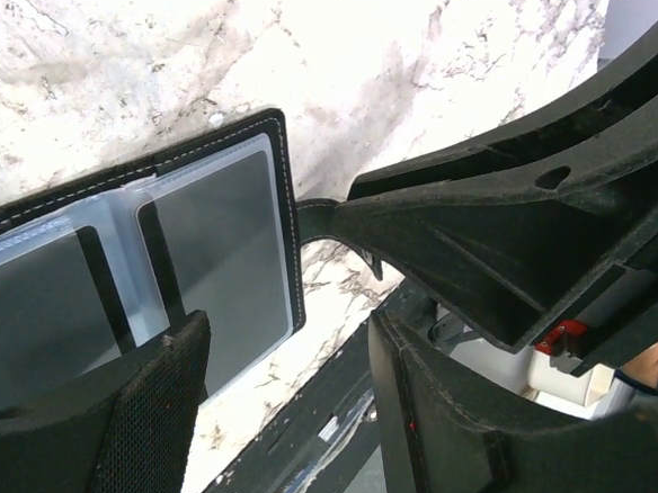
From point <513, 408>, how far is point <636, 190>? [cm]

8.2

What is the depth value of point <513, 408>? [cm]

7.5

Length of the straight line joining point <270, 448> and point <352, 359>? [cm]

7.0

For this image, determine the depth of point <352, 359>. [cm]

29.1

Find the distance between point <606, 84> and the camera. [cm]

14.8

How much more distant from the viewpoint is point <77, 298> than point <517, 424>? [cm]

7.0

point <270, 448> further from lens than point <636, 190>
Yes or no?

yes

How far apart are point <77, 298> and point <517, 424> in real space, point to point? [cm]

11.9

